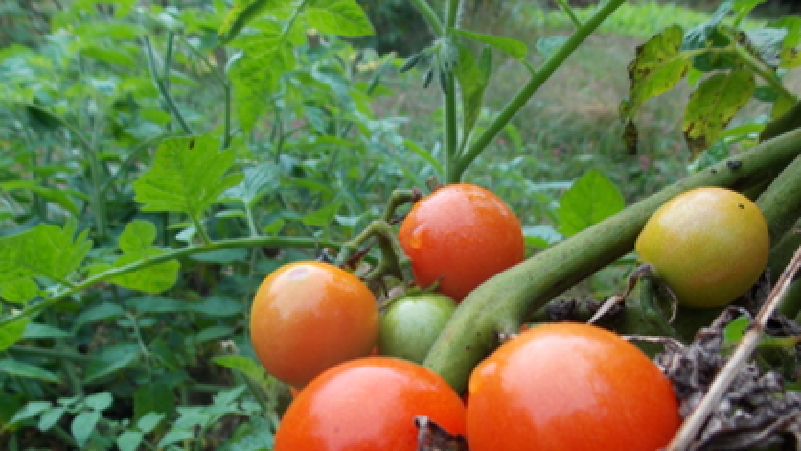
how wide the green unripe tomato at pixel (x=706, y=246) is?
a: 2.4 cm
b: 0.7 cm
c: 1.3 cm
a
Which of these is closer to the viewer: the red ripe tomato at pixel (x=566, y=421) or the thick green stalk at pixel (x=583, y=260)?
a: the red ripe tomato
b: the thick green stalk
a
